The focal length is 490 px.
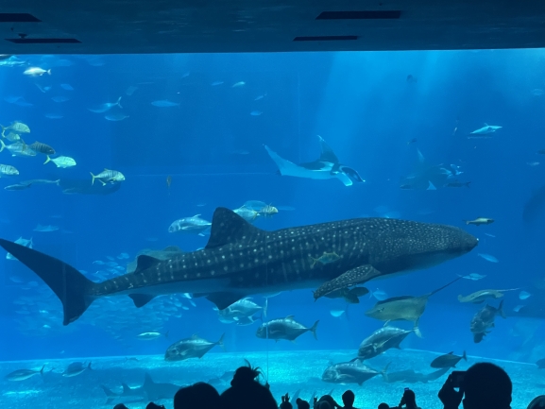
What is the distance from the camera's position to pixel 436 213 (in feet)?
80.1

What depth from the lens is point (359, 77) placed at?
105ft

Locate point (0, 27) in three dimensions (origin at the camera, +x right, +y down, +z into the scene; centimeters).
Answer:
(-281, -183, 504)

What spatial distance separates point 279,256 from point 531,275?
17975 millimetres

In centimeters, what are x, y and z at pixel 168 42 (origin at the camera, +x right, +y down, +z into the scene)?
(-124, -193, 580)

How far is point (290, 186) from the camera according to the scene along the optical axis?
33042 millimetres

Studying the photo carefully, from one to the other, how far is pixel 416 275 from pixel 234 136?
14.3 meters

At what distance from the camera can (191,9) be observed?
180 inches

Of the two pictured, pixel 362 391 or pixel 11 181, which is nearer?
pixel 362 391

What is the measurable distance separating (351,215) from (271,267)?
28708mm

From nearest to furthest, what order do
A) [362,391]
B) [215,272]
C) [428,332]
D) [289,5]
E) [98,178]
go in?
[289,5] < [215,272] < [362,391] < [98,178] < [428,332]

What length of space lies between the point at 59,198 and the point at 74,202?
2.52ft

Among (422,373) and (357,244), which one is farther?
(422,373)

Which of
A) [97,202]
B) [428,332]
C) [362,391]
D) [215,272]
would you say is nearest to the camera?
[215,272]

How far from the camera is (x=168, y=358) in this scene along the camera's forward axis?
8.59 m

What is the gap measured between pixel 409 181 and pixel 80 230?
18208 mm

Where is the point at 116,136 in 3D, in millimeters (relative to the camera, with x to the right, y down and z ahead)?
(-8367, -3654, 26186)

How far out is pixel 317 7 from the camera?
4494mm

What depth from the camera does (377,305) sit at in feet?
20.9

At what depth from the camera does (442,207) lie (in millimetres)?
24227

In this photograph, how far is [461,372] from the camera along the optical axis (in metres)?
2.56

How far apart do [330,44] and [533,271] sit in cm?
1786

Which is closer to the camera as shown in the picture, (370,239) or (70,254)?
(370,239)
